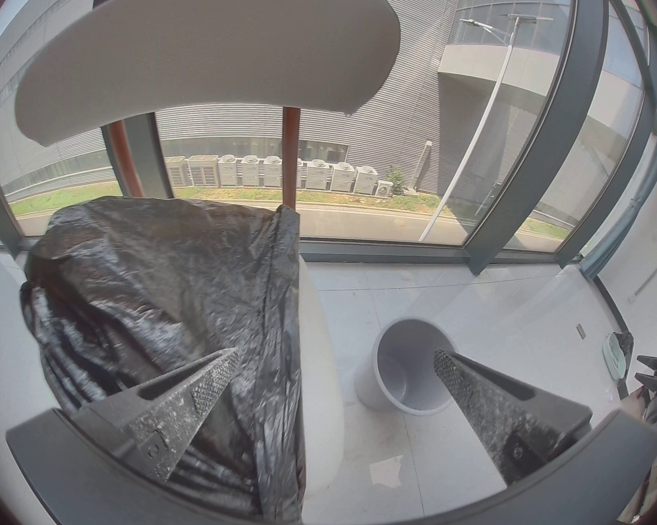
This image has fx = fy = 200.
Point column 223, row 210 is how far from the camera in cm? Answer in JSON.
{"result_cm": 23}
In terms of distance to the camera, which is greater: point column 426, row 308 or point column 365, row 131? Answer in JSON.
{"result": "point column 426, row 308"}
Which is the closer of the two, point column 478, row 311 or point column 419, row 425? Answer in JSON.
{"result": "point column 419, row 425"}
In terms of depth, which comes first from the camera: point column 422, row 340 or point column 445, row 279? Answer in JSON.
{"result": "point column 422, row 340"}
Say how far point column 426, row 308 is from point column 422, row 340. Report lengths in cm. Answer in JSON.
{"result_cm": 33}
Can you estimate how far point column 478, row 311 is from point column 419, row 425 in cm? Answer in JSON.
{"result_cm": 60}
